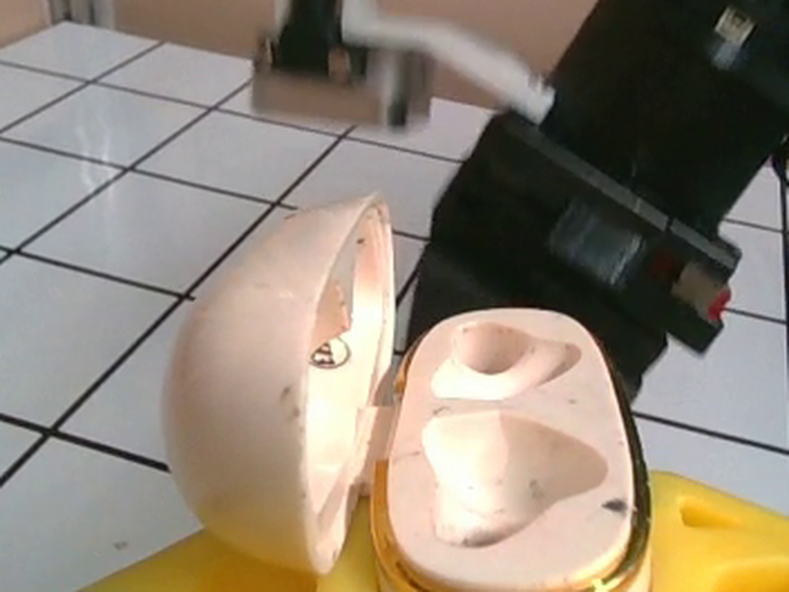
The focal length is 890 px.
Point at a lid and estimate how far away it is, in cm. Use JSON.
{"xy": [287, 345], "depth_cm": 6.9}
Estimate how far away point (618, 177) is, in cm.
20.1
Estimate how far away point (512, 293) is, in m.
0.20
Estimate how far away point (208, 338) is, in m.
0.07
